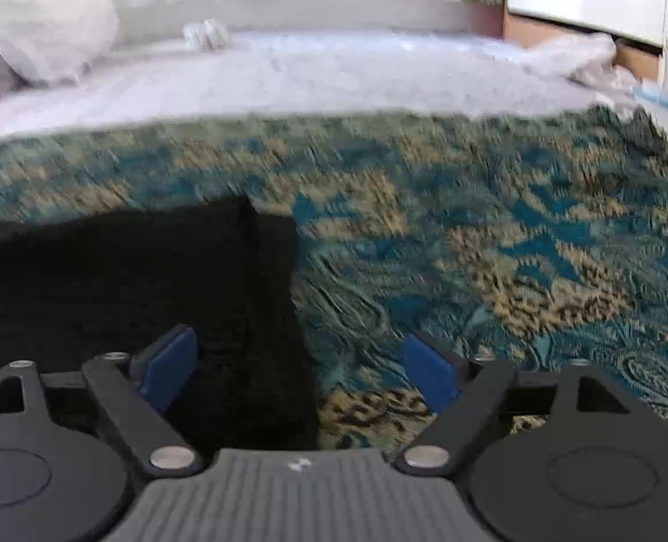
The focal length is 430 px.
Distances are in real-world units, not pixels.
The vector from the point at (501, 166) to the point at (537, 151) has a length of 7.5 cm.
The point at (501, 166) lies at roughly 40.5 cm from the camera.
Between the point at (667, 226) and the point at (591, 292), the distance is 15.1 cm.
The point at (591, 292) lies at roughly 24.6 cm from the camera.
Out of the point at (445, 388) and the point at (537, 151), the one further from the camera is the point at (537, 151).
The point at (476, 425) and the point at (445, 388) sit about 3.1 cm from each other.
